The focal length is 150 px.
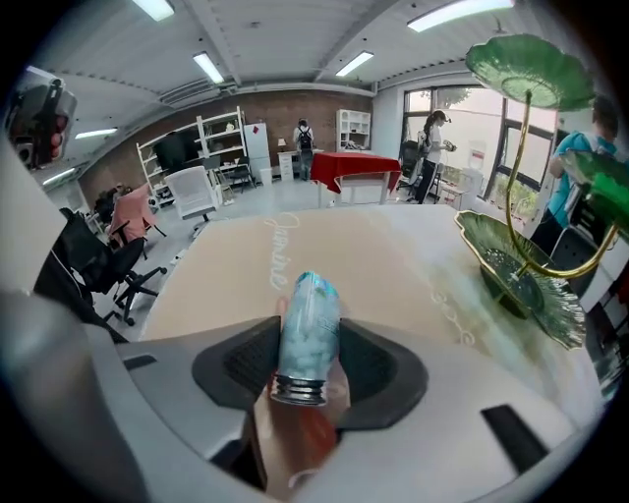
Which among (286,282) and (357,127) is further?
(357,127)

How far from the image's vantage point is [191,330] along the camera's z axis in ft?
0.33

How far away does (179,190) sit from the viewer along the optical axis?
1.22 meters

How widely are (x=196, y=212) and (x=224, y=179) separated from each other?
228.5 cm

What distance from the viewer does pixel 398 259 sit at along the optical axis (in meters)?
0.17

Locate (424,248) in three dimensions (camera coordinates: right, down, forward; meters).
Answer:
(0.160, 0.001, 0.182)

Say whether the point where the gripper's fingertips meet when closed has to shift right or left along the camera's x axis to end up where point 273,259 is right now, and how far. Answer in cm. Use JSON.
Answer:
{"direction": "left", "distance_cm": 3.9}

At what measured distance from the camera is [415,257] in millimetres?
167

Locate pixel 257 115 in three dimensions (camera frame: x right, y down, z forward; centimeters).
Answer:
(-146.3, -355.5, 307.4)

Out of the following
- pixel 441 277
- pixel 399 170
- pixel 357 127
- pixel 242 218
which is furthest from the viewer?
pixel 357 127

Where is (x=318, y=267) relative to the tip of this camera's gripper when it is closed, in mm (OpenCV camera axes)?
(15, -31, 56)

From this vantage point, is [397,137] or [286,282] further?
[397,137]

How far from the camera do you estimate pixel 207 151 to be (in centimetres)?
287.1

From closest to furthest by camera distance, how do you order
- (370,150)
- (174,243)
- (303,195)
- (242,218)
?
(242,218) < (174,243) < (303,195) < (370,150)

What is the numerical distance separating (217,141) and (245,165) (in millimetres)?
1143

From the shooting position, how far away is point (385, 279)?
0.473 ft

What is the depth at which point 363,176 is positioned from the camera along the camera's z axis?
4.052 ft

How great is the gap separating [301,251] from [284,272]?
0.132ft

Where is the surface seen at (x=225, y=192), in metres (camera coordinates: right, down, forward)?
(-1.922, -1.246, 2.949)

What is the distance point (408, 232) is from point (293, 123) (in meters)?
4.73

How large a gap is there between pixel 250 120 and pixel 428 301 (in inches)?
193.66

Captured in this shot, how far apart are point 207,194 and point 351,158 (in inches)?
60.85

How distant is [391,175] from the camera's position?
122.9 centimetres

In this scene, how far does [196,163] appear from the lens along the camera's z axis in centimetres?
293.0

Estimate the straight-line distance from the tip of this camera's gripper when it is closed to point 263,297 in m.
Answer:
0.05

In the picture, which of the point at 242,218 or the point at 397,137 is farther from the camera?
the point at 397,137
